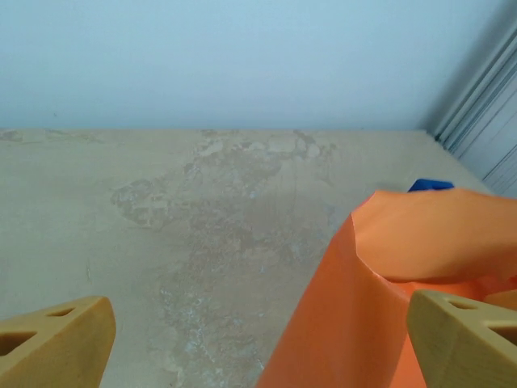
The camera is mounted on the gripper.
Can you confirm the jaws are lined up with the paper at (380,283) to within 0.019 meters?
No.
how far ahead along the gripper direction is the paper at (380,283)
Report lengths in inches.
About 0.5 inches.
